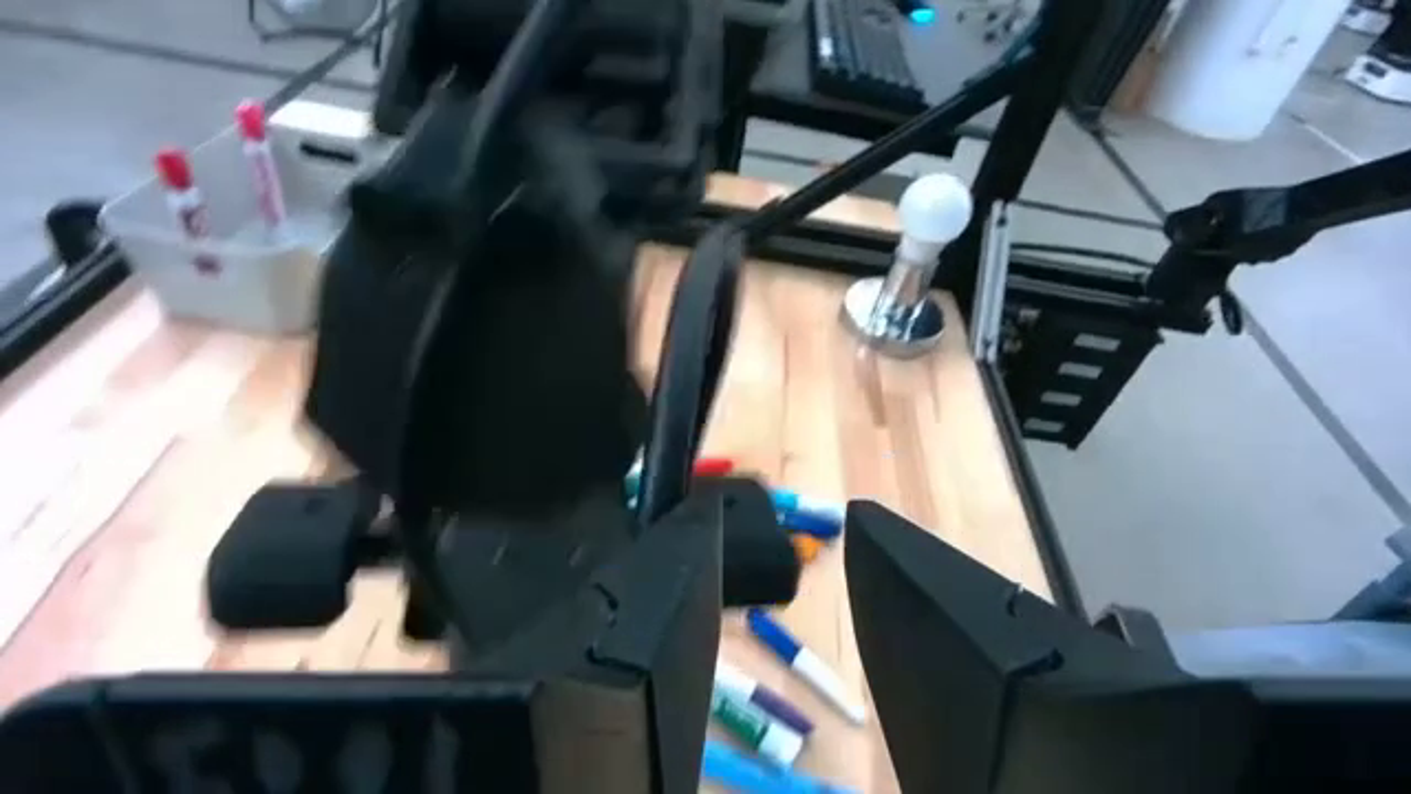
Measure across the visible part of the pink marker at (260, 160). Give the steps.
Physical size ≈ 11.0 cm
Edge pixels: (246, 100), (277, 233)
Apparent size = √((277 - 246)² + (233 - 100)²) = 137 px
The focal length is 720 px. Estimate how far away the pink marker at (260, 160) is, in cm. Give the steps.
Depth = focal length · physical size / apparent size = 720 · 11.0 / 137 = 57.8 cm
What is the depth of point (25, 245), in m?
1.831
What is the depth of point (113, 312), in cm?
53.9
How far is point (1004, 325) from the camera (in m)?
0.758
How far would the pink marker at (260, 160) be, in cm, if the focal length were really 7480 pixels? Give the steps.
Depth = focal length · physical size / apparent size = 7480 · 11.0 / 137 = 600.6 cm
